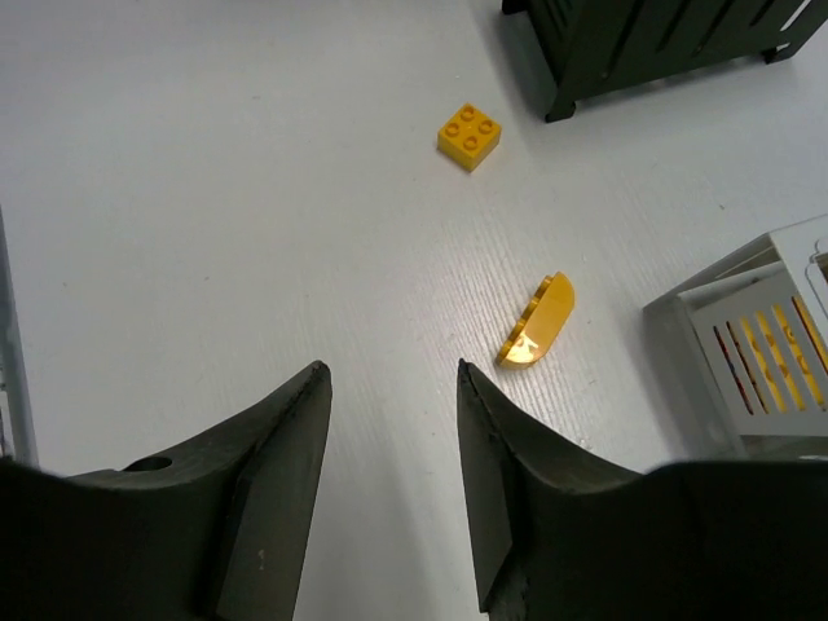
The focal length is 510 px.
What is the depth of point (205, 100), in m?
0.382
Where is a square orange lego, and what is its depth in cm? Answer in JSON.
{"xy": [468, 136], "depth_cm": 33.9}
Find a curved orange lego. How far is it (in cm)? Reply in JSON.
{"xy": [540, 320], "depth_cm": 29.9}
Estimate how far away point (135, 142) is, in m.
0.376
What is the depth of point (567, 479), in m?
0.068
